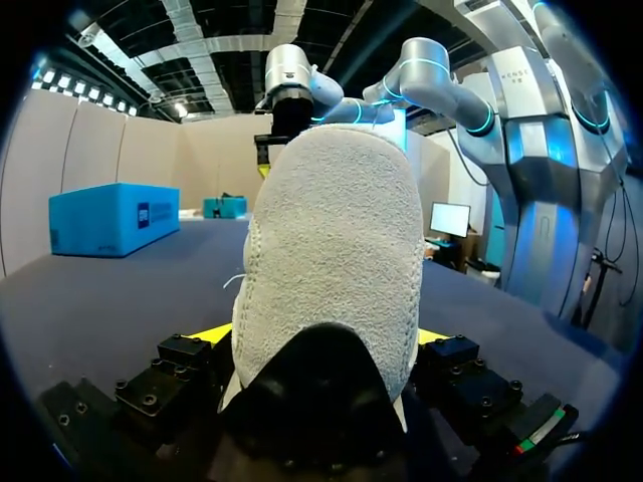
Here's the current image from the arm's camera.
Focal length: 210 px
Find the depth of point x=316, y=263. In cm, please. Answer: 6.1
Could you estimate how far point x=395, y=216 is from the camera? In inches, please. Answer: 2.4
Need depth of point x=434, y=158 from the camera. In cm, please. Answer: 243.5
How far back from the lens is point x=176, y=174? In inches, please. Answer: 80.5
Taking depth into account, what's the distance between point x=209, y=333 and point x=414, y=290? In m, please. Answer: 0.087
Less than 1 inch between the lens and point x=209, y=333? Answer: No.
